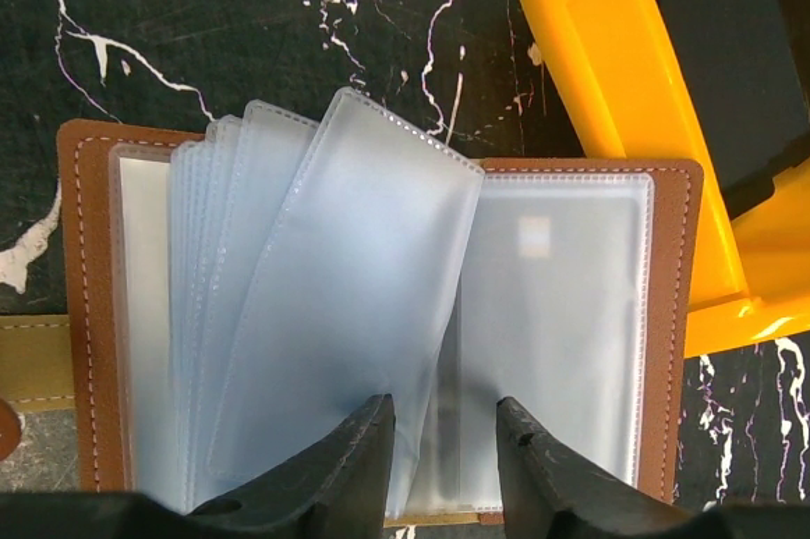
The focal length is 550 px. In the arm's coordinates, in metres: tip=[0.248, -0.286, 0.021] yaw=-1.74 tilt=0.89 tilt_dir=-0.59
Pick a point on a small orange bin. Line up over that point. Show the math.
Small orange bin: pixel (803, 263)
Going straight down, the gripper lands at: (438, 408)
Gap right in the image ~ 0.103 m
Gap up in the image ~ 0.042 m
Image right, in the arm's axes = (cos(yaw), sin(yaw)) = (cos(-1.74), sin(-1.74)) = (-0.168, -0.986)
Image up, in the arm's axes = (-sin(yaw), cos(yaw)) = (0.986, -0.168)
Move = gap right * image right + gap up * image up = 0.103 * (-0.168, -0.986) + 0.042 * (0.986, -0.168) = (0.024, -0.109) m
New position = tip + move = (0.248, -0.286) + (0.024, -0.109) = (0.272, -0.395) m
Distance to move = sqrt(0.024**2 + (-0.109)**2) = 0.112 m
Already lined up (within 0.02 m)? 0.112 >= 0.02, so no
